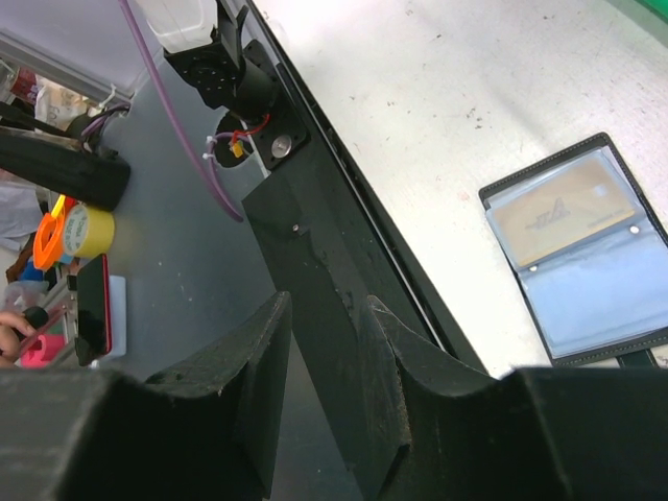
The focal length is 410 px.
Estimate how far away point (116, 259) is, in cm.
66.8
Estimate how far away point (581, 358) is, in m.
0.293
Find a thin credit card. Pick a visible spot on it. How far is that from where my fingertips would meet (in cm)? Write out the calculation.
Where the fingertips would meet: pixel (323, 300), depth ≈ 14.9 cm
Thin credit card: pixel (582, 200), depth ≈ 30.8 cm
Forward = object depth − fingertip depth = 30.8 − 14.9 = 15.9 cm
Right of the fingertips ≈ 19.3 cm
Down from the fingertips ≈ -5.5 cm
Distance = √(forward² + right² + down²) = √(15.9² + 19.3² + (-5.5)²) = 25.6 cm
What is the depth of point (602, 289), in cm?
29.3
